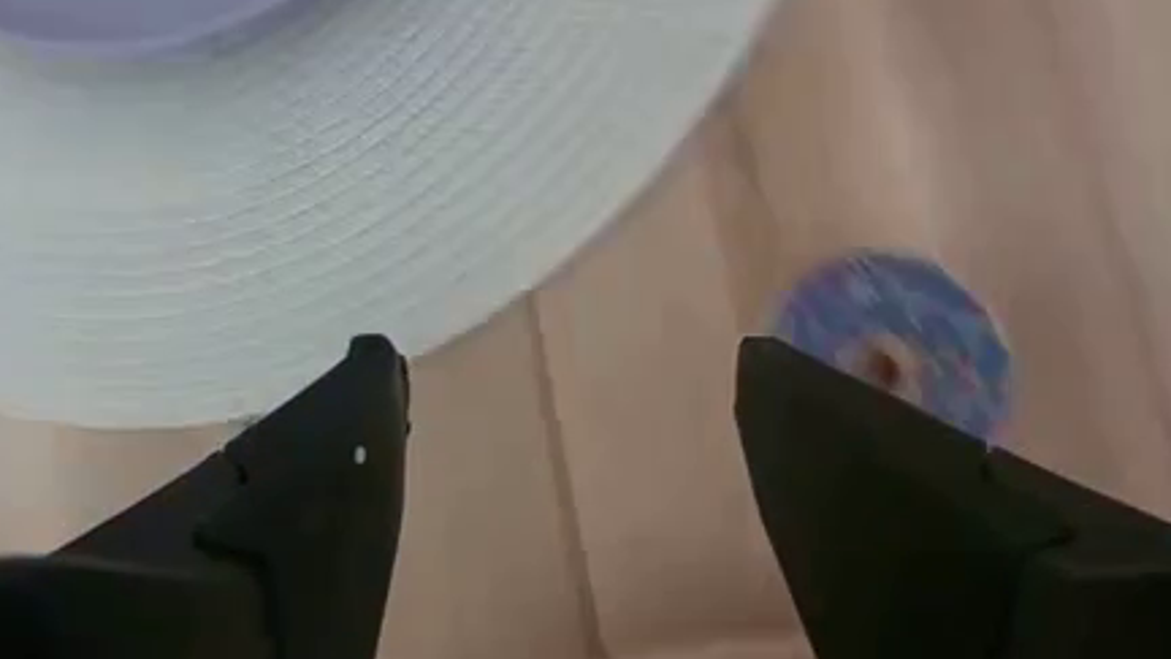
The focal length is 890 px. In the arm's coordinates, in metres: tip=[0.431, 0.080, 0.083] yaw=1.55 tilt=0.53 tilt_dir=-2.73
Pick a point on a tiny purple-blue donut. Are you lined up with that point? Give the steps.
Tiny purple-blue donut: at (895, 337)
Spot straight below the gripper: (636, 348)
Gap right in the picture ≈ 0.051 m
Gap up in the picture ≈ 0.003 m
Picture right, in the arm's axes = (cos(yaw), sin(yaw)) = (cos(1.55), sin(1.55)) = (0.021, 1.000)
Picture up, in the arm's axes = (-sin(yaw), cos(yaw)) = (-1.000, 0.021)
Move = gap right × picture right + gap up × picture up = 0.051 × (0.021, 1.000) + 0.003 × (-1.000, 0.021) = (-0.002, 0.051) m
New position = tip + move = (0.431, 0.080) + (-0.002, 0.051) = (0.429, 0.131) m
Length of the move = √((-0.002)² + 0.051²) = 0.051 m
Lined up (within 0.02 m)? 0.051 ≥ 0.02, so no
